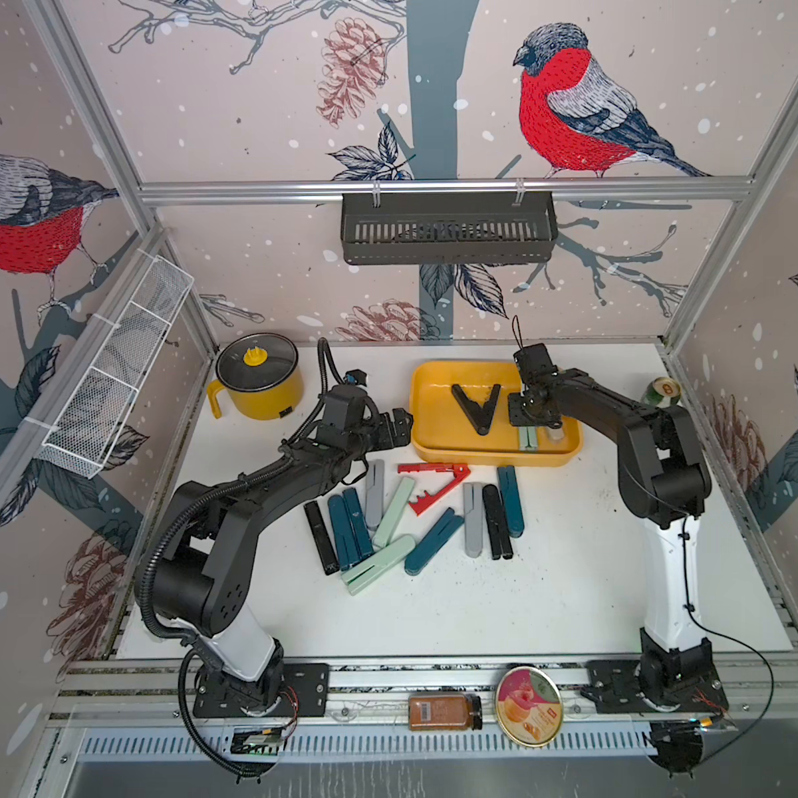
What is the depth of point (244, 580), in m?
0.495
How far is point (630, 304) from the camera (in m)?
1.200
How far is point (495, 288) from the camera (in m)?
1.171
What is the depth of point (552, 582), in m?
0.859
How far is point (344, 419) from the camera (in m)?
0.720
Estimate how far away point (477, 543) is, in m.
0.881
